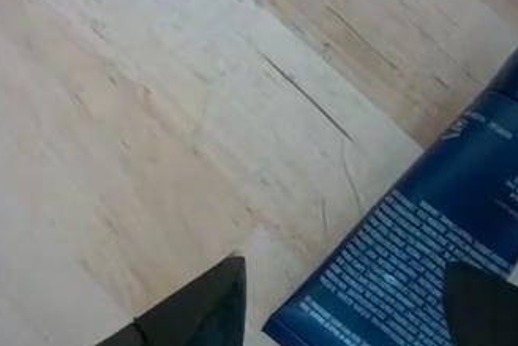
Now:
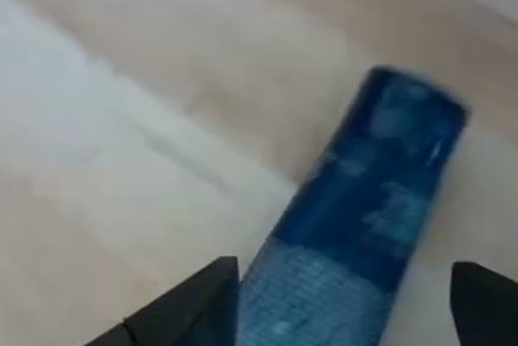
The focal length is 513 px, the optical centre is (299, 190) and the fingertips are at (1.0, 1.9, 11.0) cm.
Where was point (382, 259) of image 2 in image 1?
[509, 230]
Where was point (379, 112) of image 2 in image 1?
out of view
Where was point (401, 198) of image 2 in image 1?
out of view
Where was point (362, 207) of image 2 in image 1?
[504, 172]
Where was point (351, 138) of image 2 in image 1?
[500, 101]
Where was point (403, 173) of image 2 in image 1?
out of view
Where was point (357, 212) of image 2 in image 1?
[499, 176]
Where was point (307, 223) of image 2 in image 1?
[435, 180]
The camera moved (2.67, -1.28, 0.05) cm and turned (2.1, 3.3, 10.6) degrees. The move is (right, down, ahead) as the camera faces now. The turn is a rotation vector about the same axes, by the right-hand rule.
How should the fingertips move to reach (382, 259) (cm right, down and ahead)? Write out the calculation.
Same point in image 1: (509, 230)
Lens distortion: small
With the camera's turn undone = (509, 230) rotated by (-2.1, -3.3, -10.6) degrees = (481, 212)
Shift in x = 481 - 382 = 99 px
Pixels from centre = 481 - 299 = 182 px
Depth = (focal length * move right - pixels from centre * move ahead) / shift = (513 * 2.67 - 182 * 0.05) / 99 = (1369.71 - 9.1) / 99 = 1360.61 / 99 = 13.7 cm
Right of the camera = (x - centre x) * depth / focal length = (382 - 299) * 13.7 / 513 = 2.2 cm
Down from the camera = (y - centre y) * depth / focal length = (259 - 190) * 13.7 / 513 = 1.8 cm
Offset = (right, down, depth) - fingertips = (2.2, 1.8, 13.7) - (1.0, 1.9, 11.0) = (1.2, -0.1, 2.7) cm
Is that point where the fingertips would close? no
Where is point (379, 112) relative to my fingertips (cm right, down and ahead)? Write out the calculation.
Same point in image 1: out of view, so can't triangulate
Depth by eye: about 13.3 cm
Right of the camera = (x - centre x) * depth / focal length = (379 - 299) * 13.3 / 513 = 2.1 cm
Down from the camera = (y - centre y) * depth / focal length = (112 - 190) * 13.3 / 513 = -2.0 cm
Offset = (right, down, depth) - fingertips = (2.1, -2.0, 13.3) - (1.0, 1.9, 11.0) = (1.1, -3.9, 2.3) cm
Is that point where the fingertips would close? no
